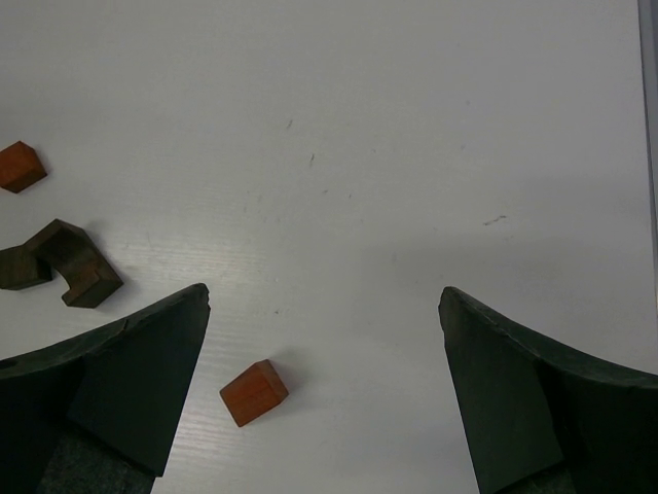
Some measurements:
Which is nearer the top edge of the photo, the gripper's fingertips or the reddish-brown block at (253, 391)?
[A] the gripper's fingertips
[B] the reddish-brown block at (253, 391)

A

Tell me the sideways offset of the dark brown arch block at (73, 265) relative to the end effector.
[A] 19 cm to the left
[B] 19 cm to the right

A

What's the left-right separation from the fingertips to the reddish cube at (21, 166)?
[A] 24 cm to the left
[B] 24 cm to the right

A

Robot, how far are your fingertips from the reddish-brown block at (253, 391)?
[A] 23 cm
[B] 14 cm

B

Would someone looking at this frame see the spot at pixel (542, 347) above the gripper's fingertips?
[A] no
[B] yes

A

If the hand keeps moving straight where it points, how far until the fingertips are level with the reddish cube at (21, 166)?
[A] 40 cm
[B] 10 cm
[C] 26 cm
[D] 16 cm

D

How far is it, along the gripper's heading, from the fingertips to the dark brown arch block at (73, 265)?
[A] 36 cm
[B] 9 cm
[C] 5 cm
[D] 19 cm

B

